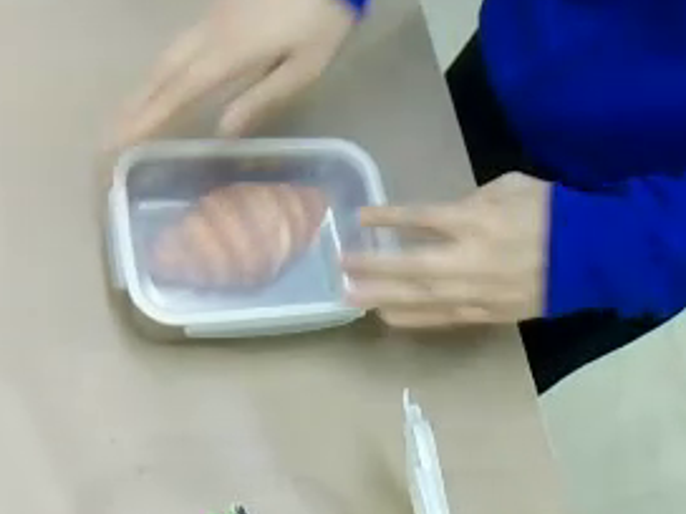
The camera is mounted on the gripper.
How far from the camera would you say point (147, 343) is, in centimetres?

60.7 centimetres

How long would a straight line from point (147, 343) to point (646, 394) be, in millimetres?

1458 millimetres

